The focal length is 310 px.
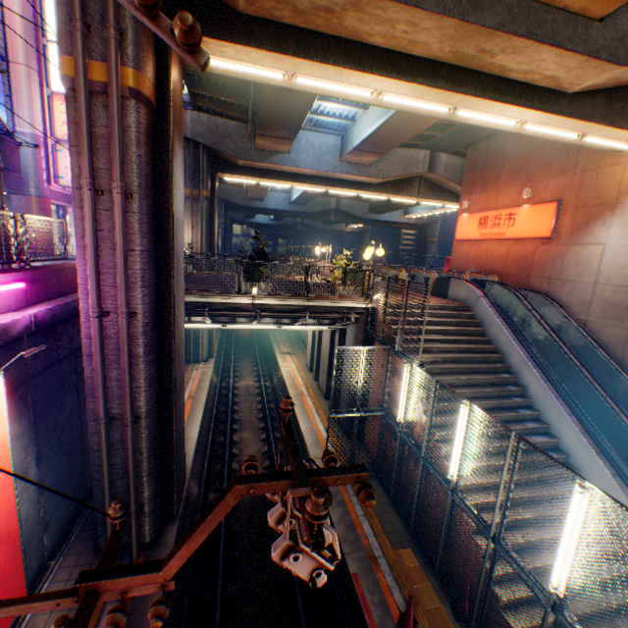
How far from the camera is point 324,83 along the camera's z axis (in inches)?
333

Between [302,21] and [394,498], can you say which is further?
[394,498]

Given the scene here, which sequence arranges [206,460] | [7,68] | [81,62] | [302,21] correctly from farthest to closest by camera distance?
[7,68], [206,460], [302,21], [81,62]

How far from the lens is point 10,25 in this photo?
22.0m

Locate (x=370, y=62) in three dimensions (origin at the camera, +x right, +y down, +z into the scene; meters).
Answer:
(1.41, -6.31, 7.87)

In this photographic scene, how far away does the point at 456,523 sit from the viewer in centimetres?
738

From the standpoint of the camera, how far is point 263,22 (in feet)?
23.6

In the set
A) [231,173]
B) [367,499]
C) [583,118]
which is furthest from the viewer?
[231,173]

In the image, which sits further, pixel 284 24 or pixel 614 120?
pixel 614 120

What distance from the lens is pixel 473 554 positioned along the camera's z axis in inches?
284

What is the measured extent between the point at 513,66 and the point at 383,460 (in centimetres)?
1230

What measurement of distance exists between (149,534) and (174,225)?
8.06m

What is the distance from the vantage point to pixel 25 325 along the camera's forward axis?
20.3 ft

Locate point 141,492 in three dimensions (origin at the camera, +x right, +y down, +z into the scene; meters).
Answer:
(-4.39, 4.54, 8.00)

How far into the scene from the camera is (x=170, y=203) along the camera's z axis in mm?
7512

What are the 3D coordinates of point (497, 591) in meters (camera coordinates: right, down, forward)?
(3.62, 5.49, 6.22)

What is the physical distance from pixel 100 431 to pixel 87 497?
169 inches

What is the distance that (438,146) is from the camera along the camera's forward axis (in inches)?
902

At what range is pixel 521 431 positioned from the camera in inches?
372

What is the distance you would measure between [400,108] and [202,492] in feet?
47.9

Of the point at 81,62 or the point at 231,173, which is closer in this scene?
the point at 81,62

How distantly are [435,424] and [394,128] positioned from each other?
1325 cm

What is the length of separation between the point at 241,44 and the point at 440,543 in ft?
42.4
